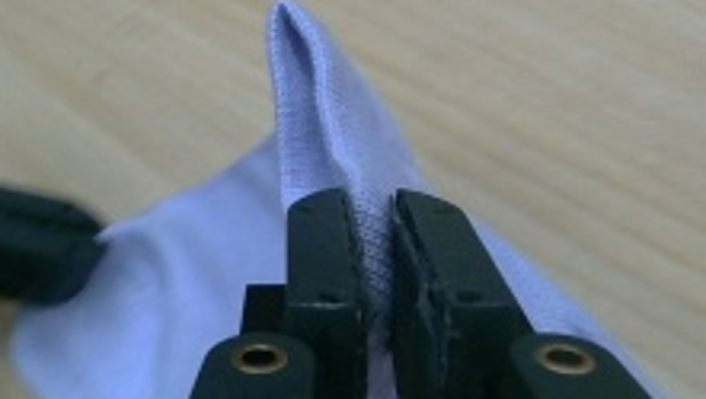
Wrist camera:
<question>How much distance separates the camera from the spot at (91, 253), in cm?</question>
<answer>Roughly 18.9cm.</answer>
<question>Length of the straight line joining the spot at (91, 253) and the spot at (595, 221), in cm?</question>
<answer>Roughly 13.6cm.</answer>
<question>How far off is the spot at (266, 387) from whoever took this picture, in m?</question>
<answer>Roughly 0.065m.</answer>
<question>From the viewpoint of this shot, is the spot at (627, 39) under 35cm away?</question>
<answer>Yes.</answer>
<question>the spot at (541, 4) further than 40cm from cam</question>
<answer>No.</answer>
